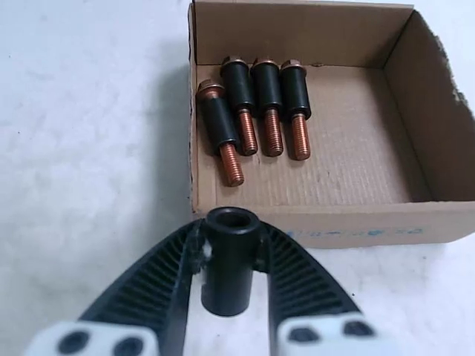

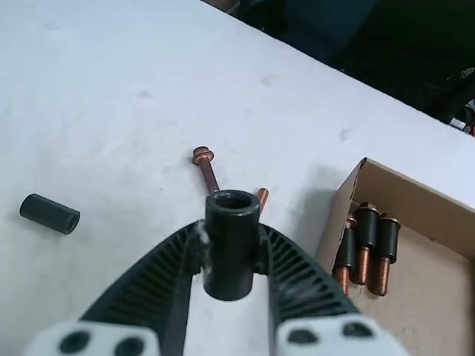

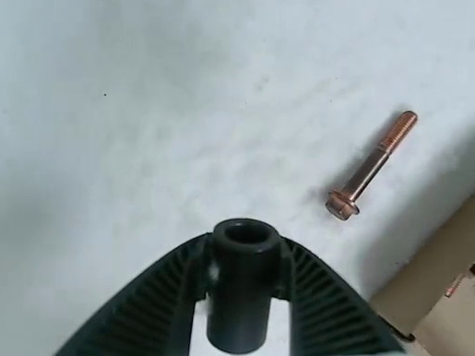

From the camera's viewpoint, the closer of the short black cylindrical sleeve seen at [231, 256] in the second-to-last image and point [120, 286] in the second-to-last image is point [120, 286] in the second-to-last image.
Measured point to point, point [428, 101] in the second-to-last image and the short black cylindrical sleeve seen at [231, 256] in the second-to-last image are 66.5 centimeters apart.
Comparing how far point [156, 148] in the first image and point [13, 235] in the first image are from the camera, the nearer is point [13, 235] in the first image.
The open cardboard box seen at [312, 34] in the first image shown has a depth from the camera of 23.2 centimeters.
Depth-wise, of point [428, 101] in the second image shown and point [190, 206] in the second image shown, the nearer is point [190, 206] in the second image shown.
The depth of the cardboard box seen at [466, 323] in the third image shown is 24.6 centimeters.
